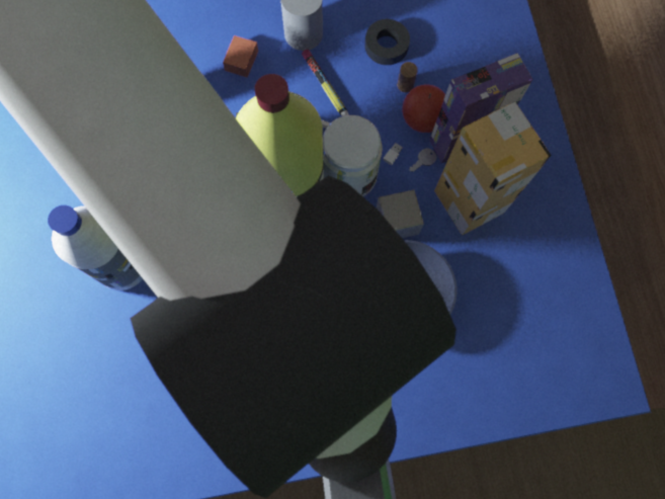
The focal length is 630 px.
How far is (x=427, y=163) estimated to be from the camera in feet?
2.858

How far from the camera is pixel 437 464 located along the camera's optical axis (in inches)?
60.18

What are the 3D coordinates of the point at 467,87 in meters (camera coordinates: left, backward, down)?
(-0.155, -0.725, -0.186)

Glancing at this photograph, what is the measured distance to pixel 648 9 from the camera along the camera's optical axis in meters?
0.845

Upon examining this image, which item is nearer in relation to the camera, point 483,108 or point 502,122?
point 502,122

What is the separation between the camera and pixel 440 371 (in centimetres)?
79.8

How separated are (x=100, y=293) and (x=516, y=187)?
0.539 meters

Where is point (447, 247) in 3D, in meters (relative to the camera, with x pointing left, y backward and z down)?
(-0.155, -0.842, -0.003)

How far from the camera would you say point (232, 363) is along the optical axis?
220 mm

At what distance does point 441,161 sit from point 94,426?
56.6 cm

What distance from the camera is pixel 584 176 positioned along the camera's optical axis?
110.5 centimetres

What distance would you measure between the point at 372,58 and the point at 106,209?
0.737 m

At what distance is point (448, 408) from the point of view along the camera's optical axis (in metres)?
0.785

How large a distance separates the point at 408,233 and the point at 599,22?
0.476m

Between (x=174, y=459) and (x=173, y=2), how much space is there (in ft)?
2.117

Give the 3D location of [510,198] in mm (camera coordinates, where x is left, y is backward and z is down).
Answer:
(-222, -784, -63)

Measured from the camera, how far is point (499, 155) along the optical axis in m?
0.672

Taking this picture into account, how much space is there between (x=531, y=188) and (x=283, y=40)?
41.4 centimetres

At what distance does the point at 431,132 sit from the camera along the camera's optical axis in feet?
2.912
